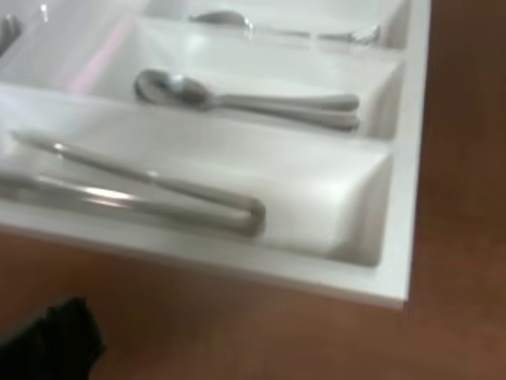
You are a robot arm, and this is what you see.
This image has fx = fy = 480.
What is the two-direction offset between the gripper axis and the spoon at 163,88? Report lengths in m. Left: 0.132 m, then down: 0.051 m.
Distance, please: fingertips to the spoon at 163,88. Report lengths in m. 0.343 m.
